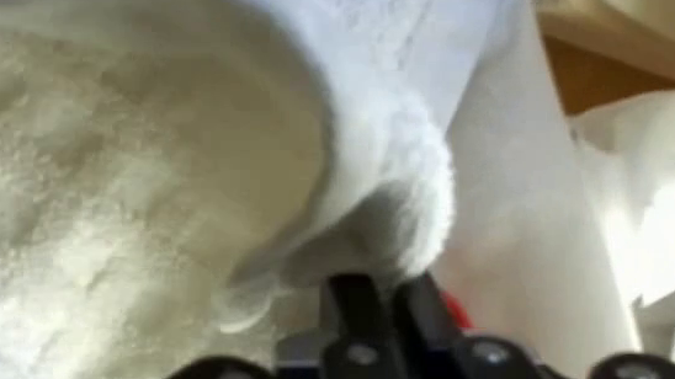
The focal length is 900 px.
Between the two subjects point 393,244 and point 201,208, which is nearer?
point 393,244

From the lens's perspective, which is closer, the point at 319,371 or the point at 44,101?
the point at 319,371

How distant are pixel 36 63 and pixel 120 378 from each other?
0.07m

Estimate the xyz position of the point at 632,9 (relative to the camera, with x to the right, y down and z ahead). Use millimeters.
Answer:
(55, -34, 183)

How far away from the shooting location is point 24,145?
168 millimetres

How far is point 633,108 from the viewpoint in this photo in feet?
0.58

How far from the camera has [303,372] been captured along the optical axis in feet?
0.43

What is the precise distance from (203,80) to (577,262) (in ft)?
0.27

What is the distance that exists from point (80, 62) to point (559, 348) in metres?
0.11

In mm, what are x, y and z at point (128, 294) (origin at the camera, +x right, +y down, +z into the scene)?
(-43, 22, 181)

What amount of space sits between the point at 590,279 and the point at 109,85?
0.336 feet

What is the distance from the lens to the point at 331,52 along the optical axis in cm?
15.2

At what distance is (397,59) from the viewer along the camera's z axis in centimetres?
19.0

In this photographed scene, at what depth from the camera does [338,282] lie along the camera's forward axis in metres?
0.16

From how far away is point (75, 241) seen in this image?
174mm

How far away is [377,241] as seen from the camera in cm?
16.0
